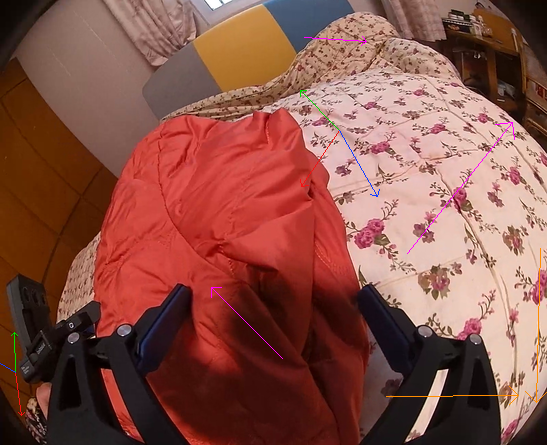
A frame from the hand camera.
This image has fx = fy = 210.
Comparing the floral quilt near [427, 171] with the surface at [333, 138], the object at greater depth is the surface at [333, 138].
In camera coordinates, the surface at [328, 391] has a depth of 9 centimeters.
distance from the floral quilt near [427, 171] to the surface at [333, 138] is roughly 14 centimeters
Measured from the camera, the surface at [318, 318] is 11 centimeters away.
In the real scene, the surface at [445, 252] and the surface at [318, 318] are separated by 11 centimeters, point to point.
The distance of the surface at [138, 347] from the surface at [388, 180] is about 23 centimeters.
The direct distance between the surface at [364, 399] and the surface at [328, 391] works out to 4 centimeters.
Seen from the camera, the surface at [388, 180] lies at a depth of 19 centimeters.
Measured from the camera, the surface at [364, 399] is 10 centimeters away.
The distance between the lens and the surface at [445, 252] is 12 centimeters.
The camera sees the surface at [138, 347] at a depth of 6 centimeters.
